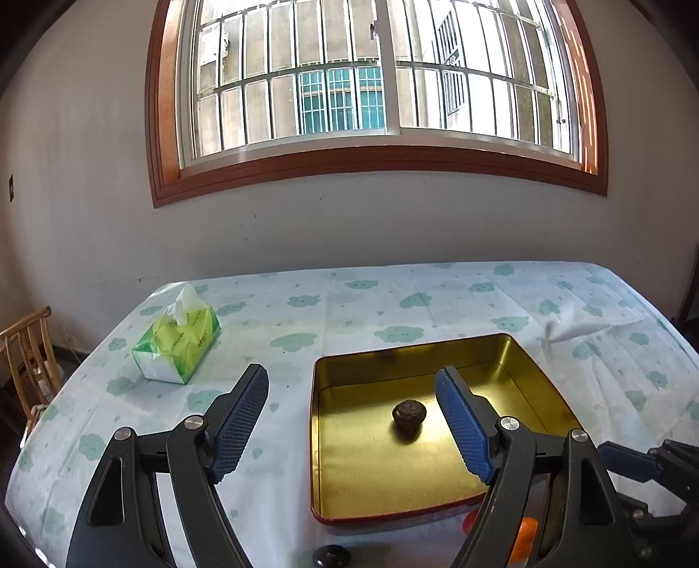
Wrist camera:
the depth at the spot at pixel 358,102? Relative to the camera, the spot at pixel 358,102 sits at a depth of 28.4 in.
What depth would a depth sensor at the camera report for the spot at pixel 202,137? The z-distance from the camera to the spot at pixel 202,137 is 29.4 in.
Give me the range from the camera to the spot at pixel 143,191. In this image, the depth of the spot at pixel 143,191 is roughly 25.3 in.
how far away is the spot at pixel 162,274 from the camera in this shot From the lens, the spot at pixel 162,274 is about 30.7 in away.
